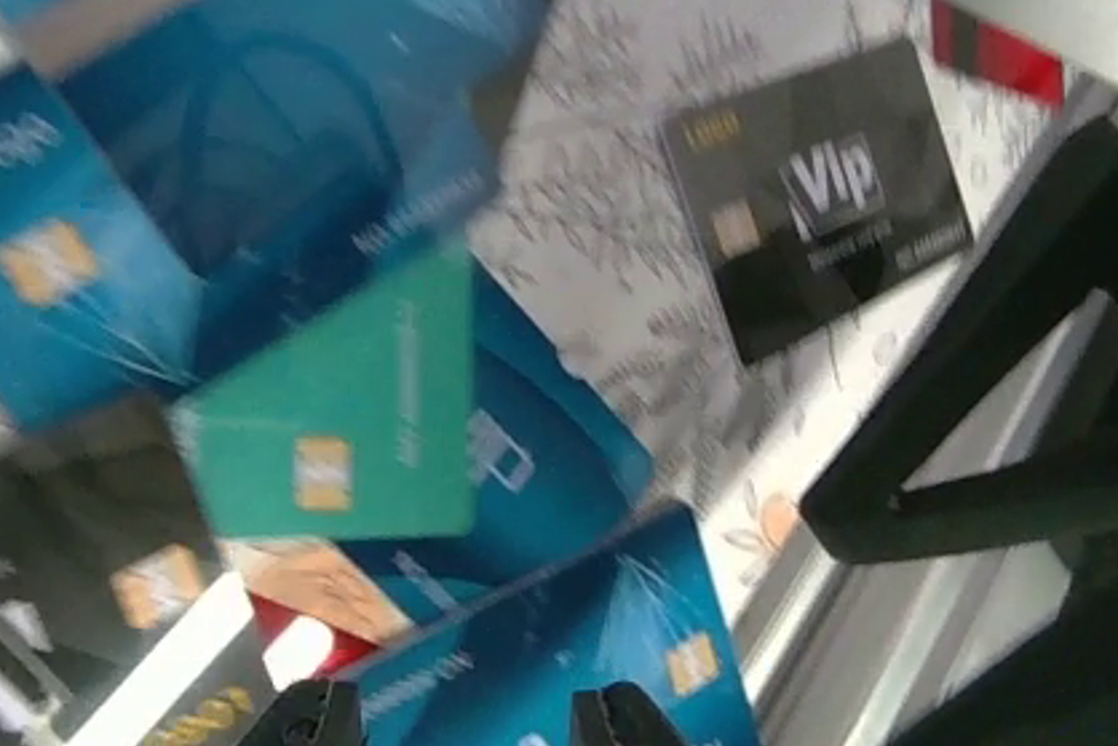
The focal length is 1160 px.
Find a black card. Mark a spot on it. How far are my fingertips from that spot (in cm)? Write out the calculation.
Where the fingertips would meet: at (471, 744), depth ≈ 9.5 cm
Black card: at (809, 161), depth ≈ 24.8 cm
Forward = object depth − fingertip depth = 24.8 − 9.5 = 15.3 cm
Right of the fingertips ≈ 7.5 cm
Down from the fingertips ≈ -7.0 cm
Distance = √(forward² + right² + down²) = √(15.3² + 7.5² + (-7.0)²) = 18.4 cm
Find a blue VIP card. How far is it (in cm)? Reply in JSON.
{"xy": [613, 621], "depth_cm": 20.6}
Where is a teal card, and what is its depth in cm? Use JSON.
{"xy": [322, 437], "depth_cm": 18.2}
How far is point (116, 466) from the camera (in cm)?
16.4
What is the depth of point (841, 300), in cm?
25.0
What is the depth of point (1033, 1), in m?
0.111
